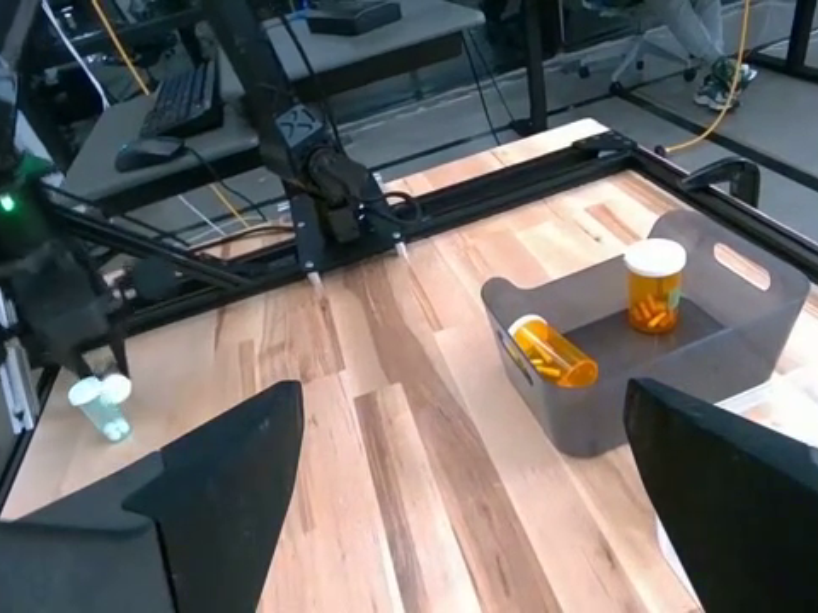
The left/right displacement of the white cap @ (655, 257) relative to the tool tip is 17.7 centimetres right.
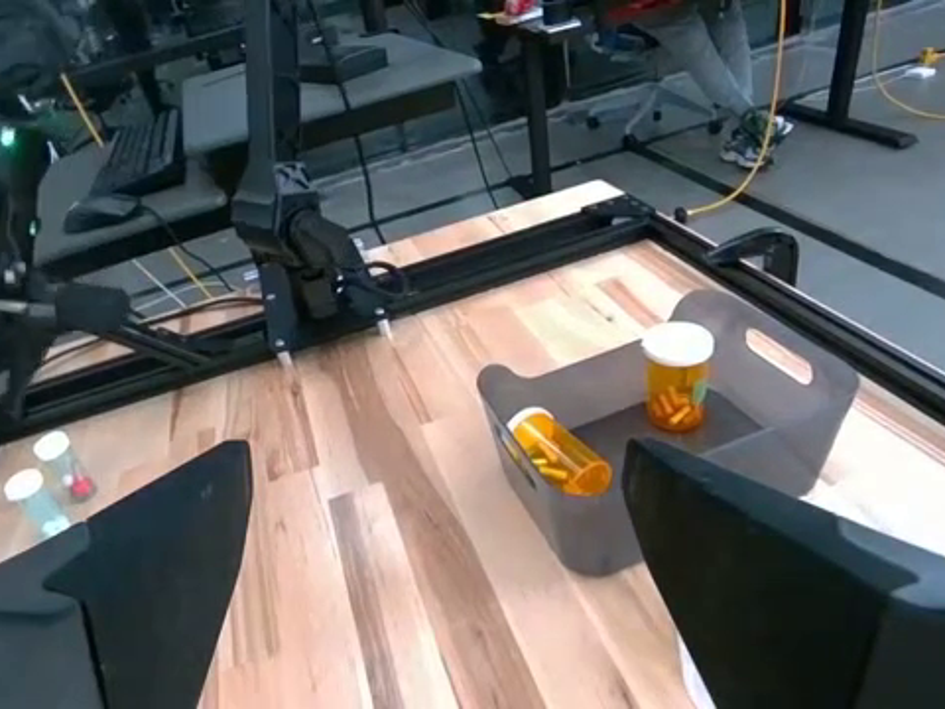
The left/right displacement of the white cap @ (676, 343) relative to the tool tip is 19.0 centimetres right.
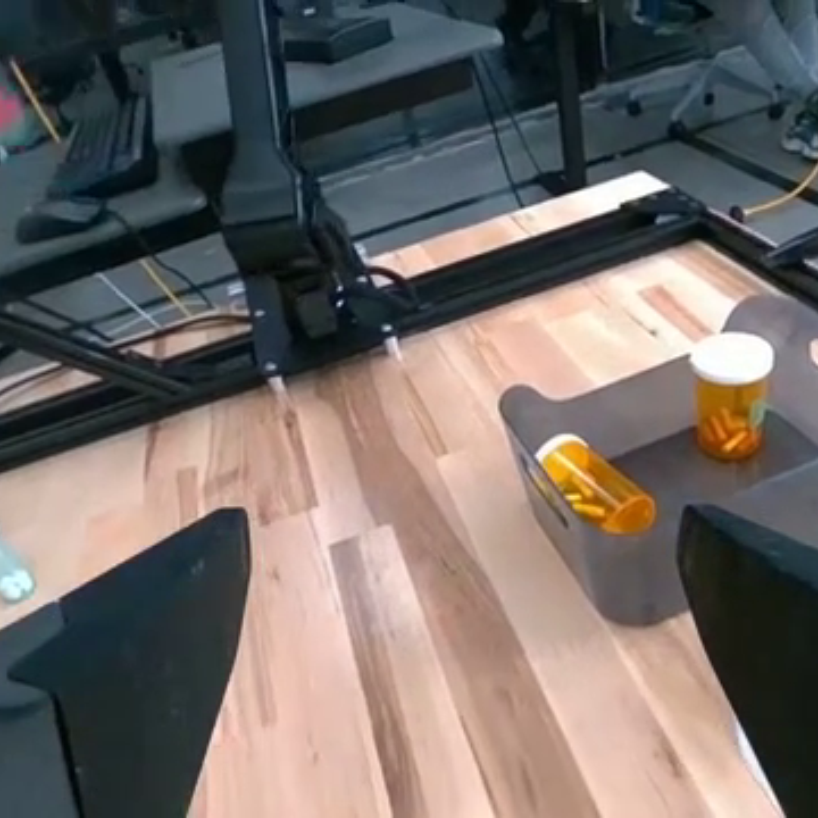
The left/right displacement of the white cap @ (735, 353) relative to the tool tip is 18.6 centimetres right.
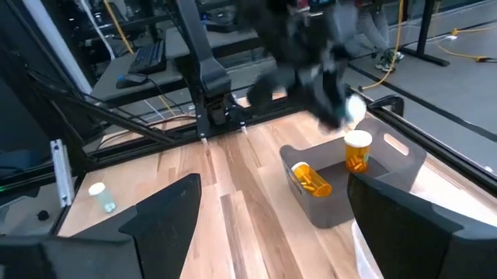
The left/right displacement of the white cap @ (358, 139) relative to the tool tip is 17.4 centimetres right.
